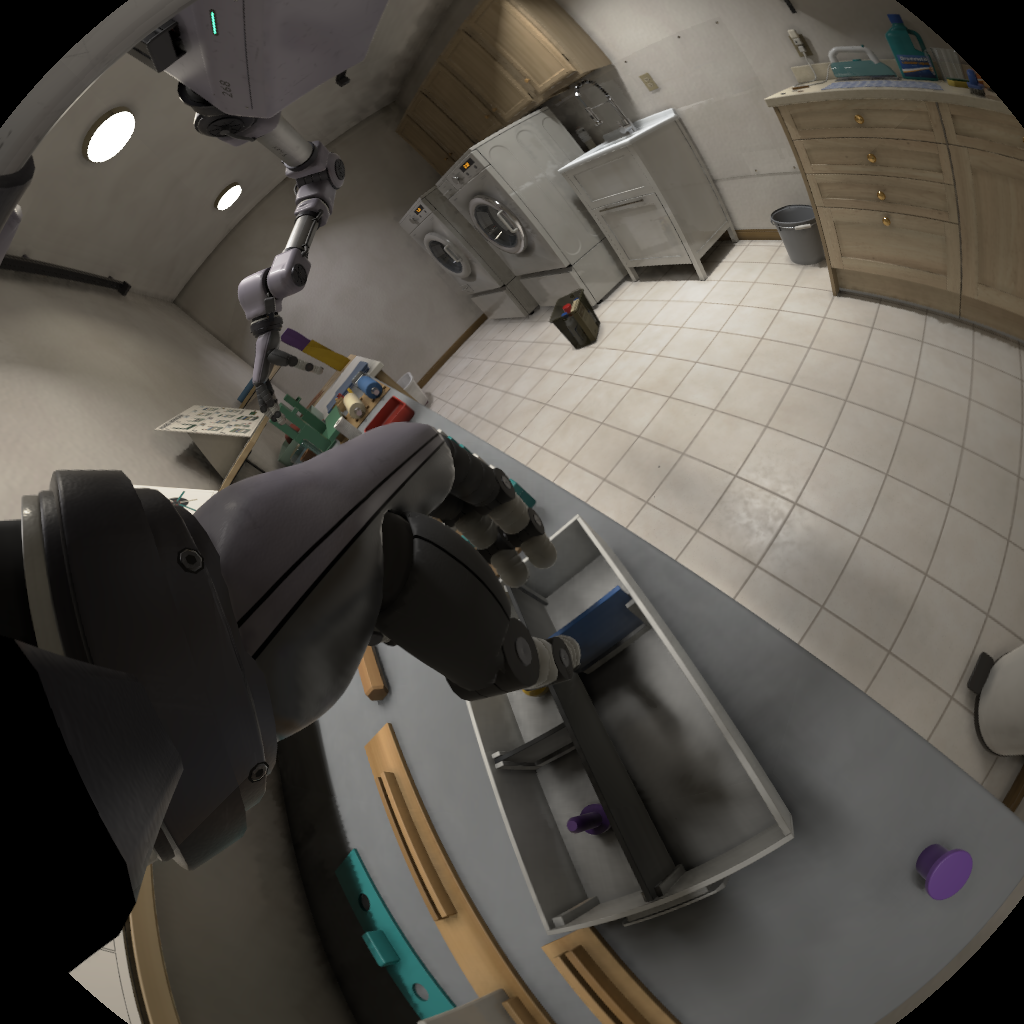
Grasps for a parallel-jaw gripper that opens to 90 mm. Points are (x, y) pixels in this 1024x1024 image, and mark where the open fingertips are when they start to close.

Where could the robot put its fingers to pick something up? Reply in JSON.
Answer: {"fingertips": [[900, 899], [964, 821]]}

